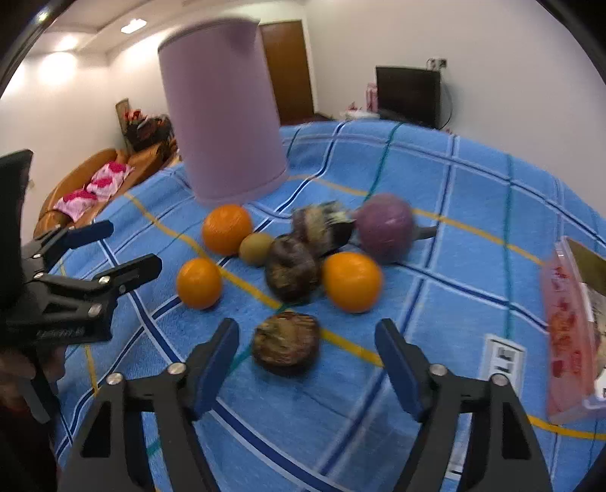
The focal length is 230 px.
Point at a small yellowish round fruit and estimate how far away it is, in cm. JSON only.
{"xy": [255, 246], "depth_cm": 17.5}
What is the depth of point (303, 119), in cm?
377.9
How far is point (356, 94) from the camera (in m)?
2.242
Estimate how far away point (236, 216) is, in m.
0.188
